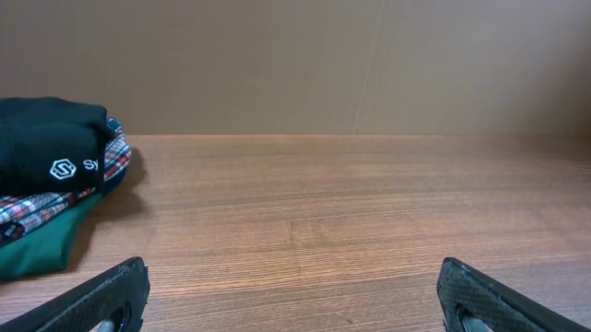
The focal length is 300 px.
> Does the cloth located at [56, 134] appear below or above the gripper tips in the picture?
above
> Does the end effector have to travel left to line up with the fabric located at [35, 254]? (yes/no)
yes
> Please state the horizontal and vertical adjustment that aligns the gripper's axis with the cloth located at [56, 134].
27.4 centimetres left, 4.3 centimetres down
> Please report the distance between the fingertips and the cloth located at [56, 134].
37.3 centimetres
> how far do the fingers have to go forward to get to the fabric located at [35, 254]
14.3 centimetres
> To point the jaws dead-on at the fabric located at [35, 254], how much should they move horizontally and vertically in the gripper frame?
24.5 centimetres left, 12.5 centimetres down
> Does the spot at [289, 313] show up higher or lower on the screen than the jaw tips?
lower
